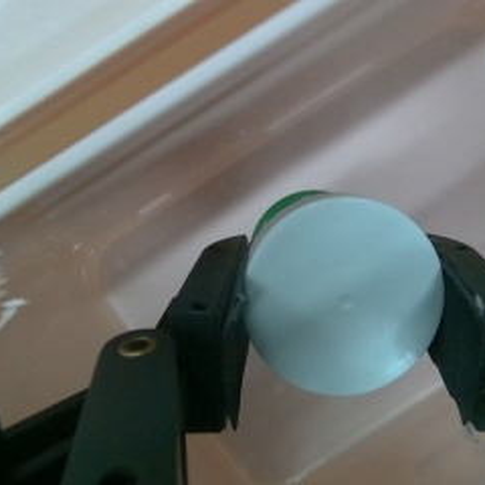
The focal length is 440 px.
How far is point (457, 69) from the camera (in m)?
0.192
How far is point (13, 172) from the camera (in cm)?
7.2
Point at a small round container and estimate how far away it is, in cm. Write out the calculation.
Position in the image: (344, 287)
Opposite edges: (244, 281), (440, 309)
Apparent size = √((440 − 244)² + (309 − 281)²) = 198 px
True size ≈ 4.1 cm
Depth = focal length × true size / apparent size = 440 × 4.1 / 198 = 9.1 cm
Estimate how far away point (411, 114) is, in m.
0.193
